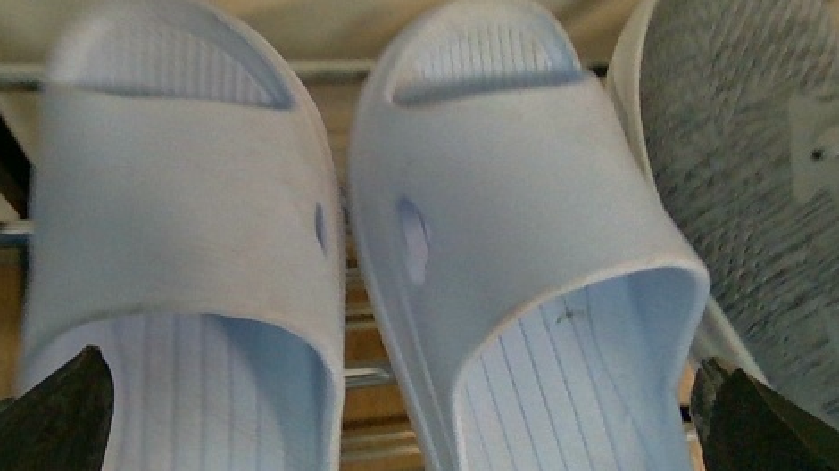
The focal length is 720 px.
(1) left/right distance from the fingertips to the shoe @ (779, 177)
A rough figure will do. Tell me briefly.
Solution: About 0.14 metres to the right, I think.
(2) Report the distance the shoe @ (779, 177) lies ahead of the fingertips along the gripper's heading. A rough figure will do. Tell me briefly.
Solution: Something like 0.13 metres.
